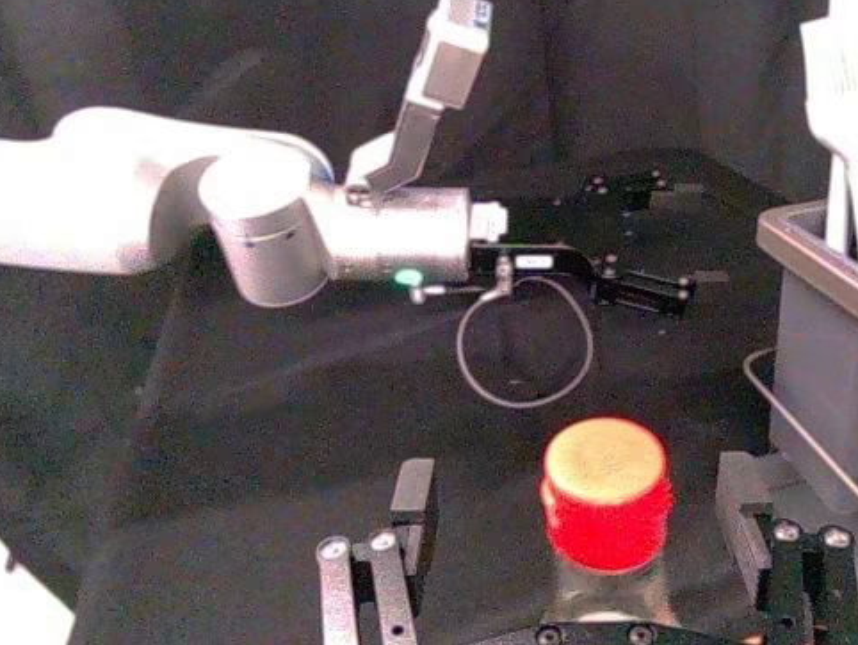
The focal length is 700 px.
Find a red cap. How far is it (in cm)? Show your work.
Position in the image: (607, 494)
Opposite edges: (598, 420), (615, 569)
Span in the image = √((615 - 598)² + (569 - 420)²) = 150 px
Actual span ≈ 3.4 cm
Distance = focal length × actual span / span in the image = 700 × 3.4 / 150 = 15.9 cm
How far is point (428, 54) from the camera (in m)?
0.316
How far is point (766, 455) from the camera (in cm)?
37.7
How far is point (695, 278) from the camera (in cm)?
39.3
